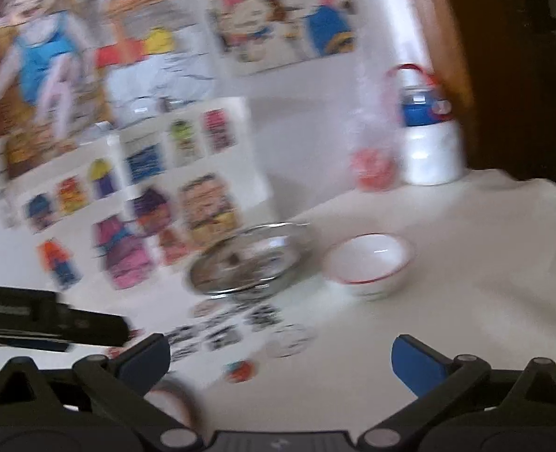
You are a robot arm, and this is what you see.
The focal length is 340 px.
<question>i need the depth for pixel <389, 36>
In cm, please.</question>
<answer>Pixel <389, 36> sits about 57.6 cm away.</answer>
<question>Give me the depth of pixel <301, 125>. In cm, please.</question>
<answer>Maybe 55.4 cm.</answer>
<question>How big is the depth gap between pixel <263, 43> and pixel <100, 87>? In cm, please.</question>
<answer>My estimate is 8.0 cm.</answer>
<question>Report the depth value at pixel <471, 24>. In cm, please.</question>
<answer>Somewhere near 47.1 cm.</answer>
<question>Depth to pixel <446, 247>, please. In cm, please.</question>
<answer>Somewhere near 37.1 cm.</answer>
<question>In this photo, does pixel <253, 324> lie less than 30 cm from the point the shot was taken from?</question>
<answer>No</answer>
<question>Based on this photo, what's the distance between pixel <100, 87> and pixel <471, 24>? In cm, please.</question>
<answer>Just about 61.2 cm.</answer>
